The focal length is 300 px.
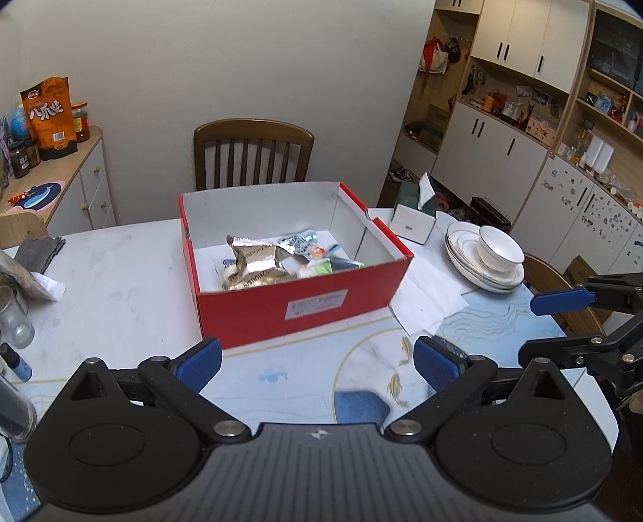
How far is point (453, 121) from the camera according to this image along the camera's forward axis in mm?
2258

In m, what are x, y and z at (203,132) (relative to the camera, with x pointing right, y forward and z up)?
(-0.416, 0.958, 0.492)

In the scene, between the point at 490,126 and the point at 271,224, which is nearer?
the point at 271,224

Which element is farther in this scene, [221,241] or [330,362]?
[221,241]

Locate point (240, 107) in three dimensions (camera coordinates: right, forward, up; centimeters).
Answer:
(-28.8, 98.3, 60.0)

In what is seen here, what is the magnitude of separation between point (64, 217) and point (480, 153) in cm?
263.1

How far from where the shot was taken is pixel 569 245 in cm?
151.7

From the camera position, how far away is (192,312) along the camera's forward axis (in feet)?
1.27

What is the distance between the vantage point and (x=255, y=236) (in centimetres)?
52.1

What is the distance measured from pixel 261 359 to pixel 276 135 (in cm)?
93.1

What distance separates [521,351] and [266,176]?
1172 mm

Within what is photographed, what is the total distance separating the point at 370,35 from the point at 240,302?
3.900ft

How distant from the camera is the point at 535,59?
4.432 feet

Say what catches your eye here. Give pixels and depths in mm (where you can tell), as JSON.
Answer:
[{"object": "gold snack packet", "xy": [257, 266], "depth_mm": 373}, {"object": "folded dark cloth", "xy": [39, 250]}]

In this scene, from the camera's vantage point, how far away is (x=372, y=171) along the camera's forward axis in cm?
142.4

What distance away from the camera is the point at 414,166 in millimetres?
2842

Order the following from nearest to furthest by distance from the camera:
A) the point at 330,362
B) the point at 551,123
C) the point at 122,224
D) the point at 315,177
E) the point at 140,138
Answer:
the point at 330,362, the point at 140,138, the point at 122,224, the point at 315,177, the point at 551,123

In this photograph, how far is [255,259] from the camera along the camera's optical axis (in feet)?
1.24
